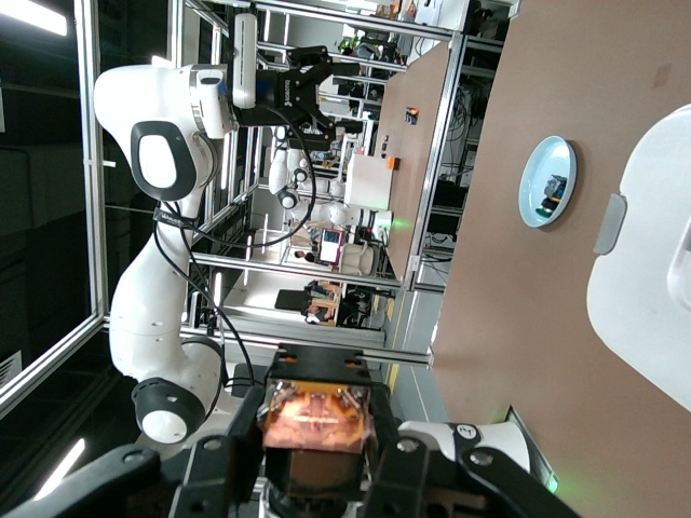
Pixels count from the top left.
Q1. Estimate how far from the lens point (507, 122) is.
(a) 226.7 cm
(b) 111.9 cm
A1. b

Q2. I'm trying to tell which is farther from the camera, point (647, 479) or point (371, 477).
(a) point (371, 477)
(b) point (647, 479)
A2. b

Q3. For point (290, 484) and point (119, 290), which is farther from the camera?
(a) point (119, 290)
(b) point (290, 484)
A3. a

